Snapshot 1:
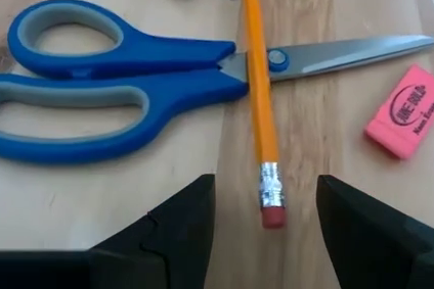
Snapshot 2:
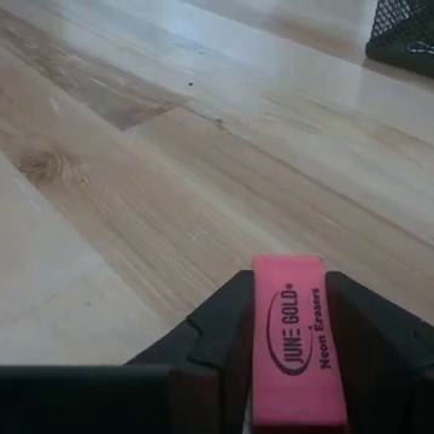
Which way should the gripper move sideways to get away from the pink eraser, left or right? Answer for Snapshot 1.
left
